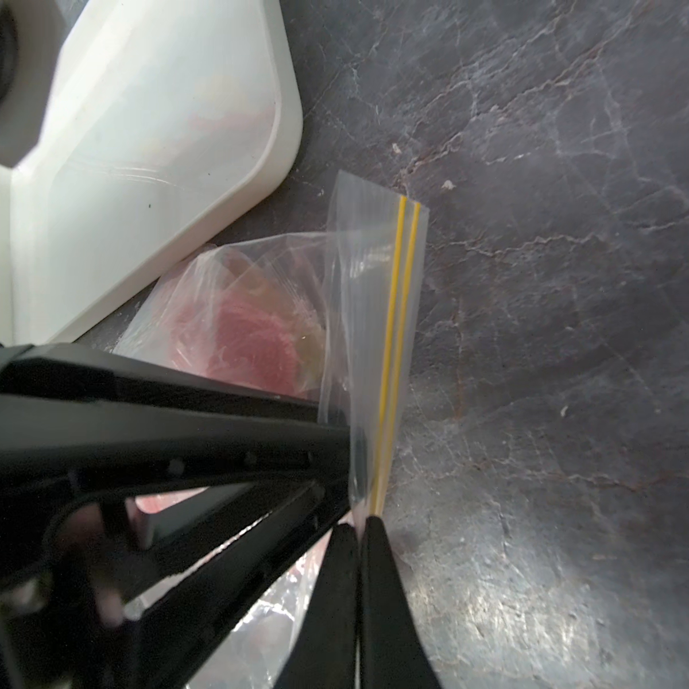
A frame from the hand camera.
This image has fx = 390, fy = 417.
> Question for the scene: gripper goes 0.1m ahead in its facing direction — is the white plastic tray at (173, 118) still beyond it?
Yes.
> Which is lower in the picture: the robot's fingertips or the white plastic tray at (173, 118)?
In the picture, the robot's fingertips appear lower than the white plastic tray at (173, 118).
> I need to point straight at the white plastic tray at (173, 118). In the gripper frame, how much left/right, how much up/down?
It's 4.8in left and 3.6in up.
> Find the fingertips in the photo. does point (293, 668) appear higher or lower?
In the photo, point (293, 668) appears lower than the fingertips.
